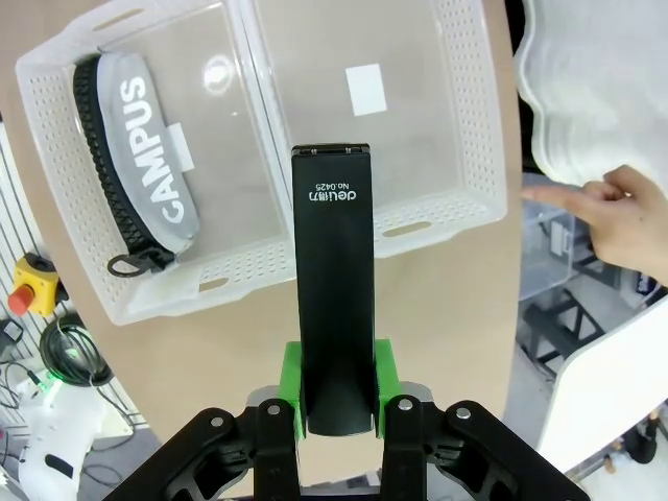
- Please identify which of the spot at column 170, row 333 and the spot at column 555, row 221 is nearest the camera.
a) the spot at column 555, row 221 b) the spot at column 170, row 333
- b
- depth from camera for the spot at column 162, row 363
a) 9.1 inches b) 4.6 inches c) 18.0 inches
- c
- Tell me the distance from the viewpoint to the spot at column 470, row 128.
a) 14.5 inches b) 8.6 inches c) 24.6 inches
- a
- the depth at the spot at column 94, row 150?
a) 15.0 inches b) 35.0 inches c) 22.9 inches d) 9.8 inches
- d
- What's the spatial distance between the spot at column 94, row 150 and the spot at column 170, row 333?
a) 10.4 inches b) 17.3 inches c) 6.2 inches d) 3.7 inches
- a
